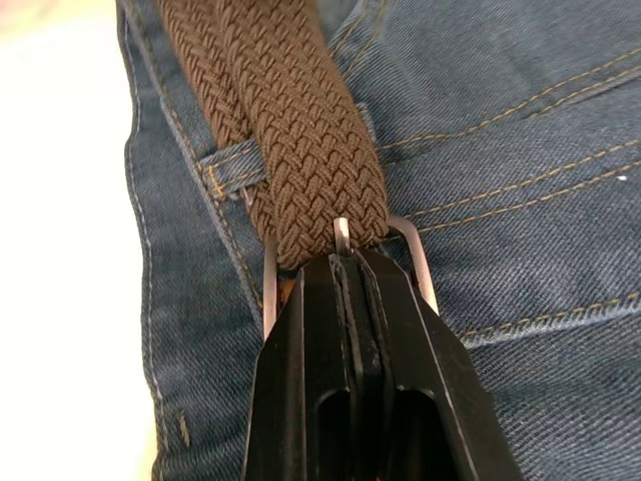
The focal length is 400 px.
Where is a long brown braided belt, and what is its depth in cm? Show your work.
Pixel: (265, 80)
Endpoints: (216, 142), (345, 88)
Size in the image = sqrt((345 - 216)^2 + (142 - 88)^2) = 140 px
Real size: about 3.9 cm
Distance = focal length * real size / size in the image = 400 * 3.9 / 140 = 11.1 cm
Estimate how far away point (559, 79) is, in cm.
13.1
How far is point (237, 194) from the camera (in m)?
0.111
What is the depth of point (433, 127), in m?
0.128
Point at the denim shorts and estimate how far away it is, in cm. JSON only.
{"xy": [499, 105], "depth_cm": 13.0}
